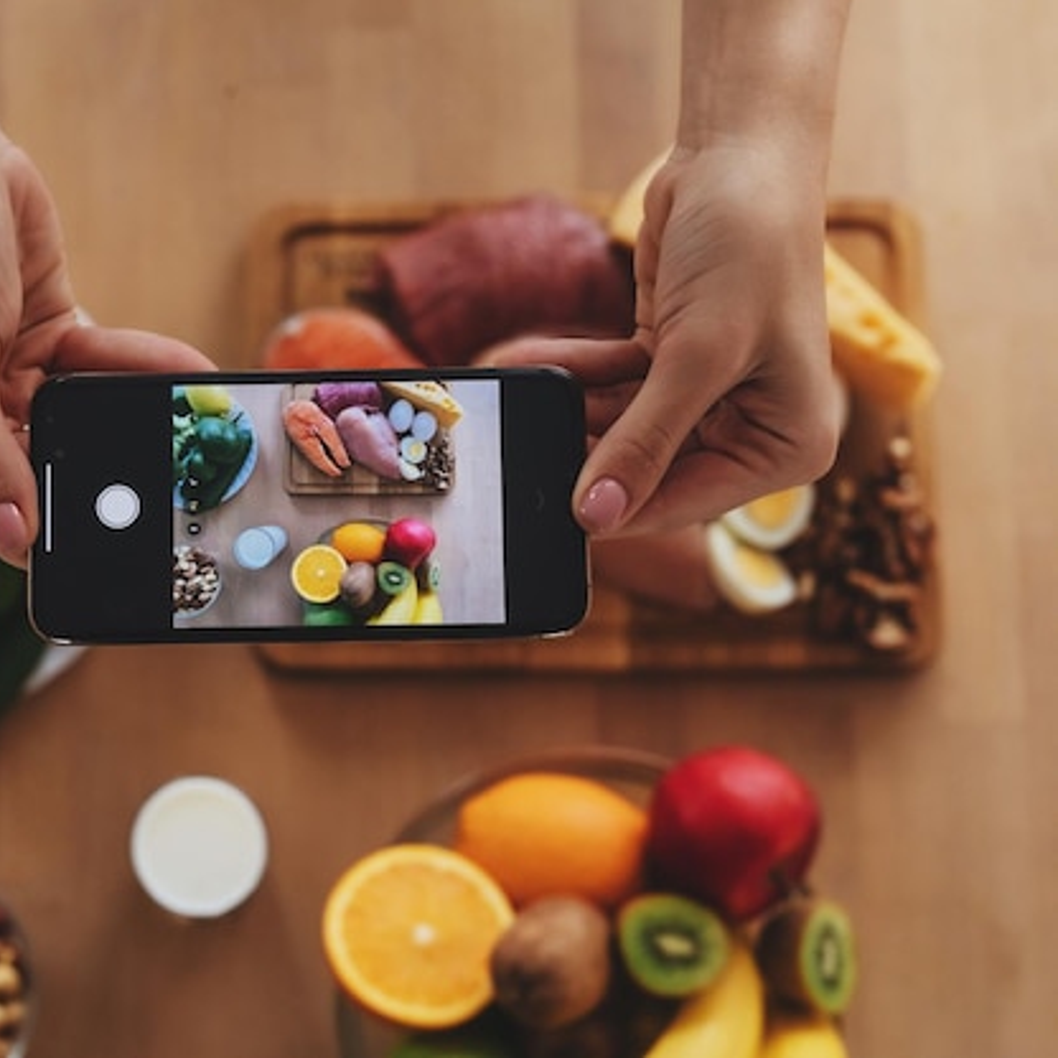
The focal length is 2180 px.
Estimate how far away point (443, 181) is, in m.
1.013
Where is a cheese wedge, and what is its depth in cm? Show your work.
Position in the image: (850, 319)
Opposite edges: (624, 192), (937, 380)
Span in pixels = √((937 - 624)² + (380 - 192)²) = 365 px
True span ≈ 16.1 cm
Depth = focal length × true span / span in pixels = 2180 × 16.1 / 365 = 96.2 cm
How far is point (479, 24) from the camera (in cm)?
102.3
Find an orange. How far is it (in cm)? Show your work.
Position in the image: (555, 838)
Opposite edges: (456, 820), (642, 853)
Span in pixels = √((642 - 456)² + (853 - 820)²) = 189 px
True span ≈ 7.8 cm
Depth = focal length × true span / span in pixels = 2180 × 7.8 / 189 = 90.0 cm
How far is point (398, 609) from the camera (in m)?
0.788
